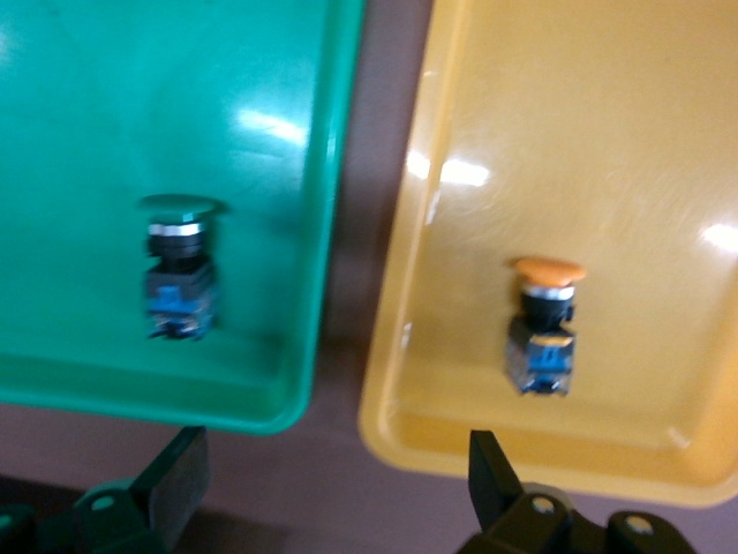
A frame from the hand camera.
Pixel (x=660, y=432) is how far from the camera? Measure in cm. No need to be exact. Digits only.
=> 31
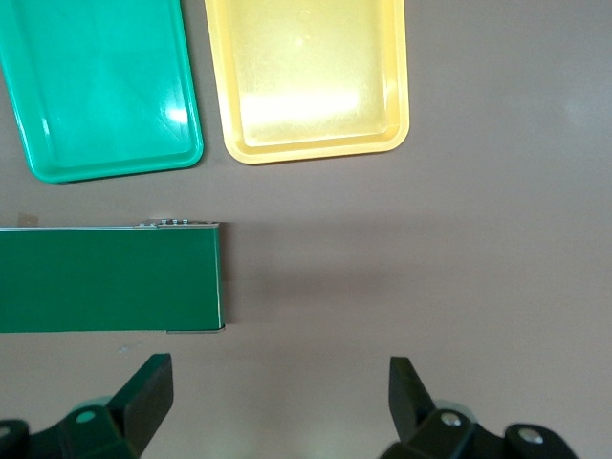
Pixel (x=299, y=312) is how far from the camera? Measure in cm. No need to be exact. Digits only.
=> 60
